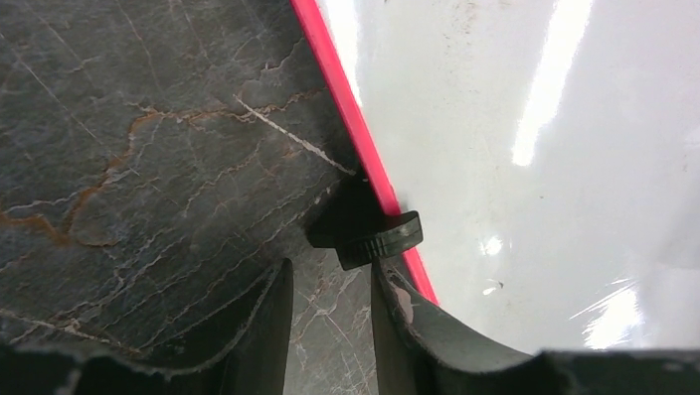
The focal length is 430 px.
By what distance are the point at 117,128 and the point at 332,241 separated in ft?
0.261

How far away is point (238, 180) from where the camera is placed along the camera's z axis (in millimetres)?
133

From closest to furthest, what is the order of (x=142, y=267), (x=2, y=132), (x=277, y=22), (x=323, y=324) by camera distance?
(x=2, y=132)
(x=142, y=267)
(x=277, y=22)
(x=323, y=324)

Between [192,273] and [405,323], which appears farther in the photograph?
[192,273]

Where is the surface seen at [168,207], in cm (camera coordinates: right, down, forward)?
(-5.0, 0.3, 11.6)

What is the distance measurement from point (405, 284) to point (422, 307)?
0.017 meters

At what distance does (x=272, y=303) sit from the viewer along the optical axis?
10.2cm

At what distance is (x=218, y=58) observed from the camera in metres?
0.125

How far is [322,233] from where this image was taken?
0.158 metres

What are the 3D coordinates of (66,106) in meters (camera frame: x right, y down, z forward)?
(-0.064, -0.021, 0.095)

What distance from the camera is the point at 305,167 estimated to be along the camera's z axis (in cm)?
15.6

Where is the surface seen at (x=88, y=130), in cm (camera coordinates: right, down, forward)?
(-6.1, -1.6, 9.9)

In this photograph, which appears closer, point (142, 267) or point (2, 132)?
point (2, 132)

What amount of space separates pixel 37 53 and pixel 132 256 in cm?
5.1

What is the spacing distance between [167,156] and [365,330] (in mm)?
121

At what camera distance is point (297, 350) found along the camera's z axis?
0.523 ft

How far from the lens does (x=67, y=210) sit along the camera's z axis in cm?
9.6

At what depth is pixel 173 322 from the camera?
119 mm

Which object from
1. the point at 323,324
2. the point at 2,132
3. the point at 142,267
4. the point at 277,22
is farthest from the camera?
the point at 323,324

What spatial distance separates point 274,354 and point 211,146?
0.063m

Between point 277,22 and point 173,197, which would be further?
point 277,22

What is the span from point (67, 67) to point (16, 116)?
1.5cm

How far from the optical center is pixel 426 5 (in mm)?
145
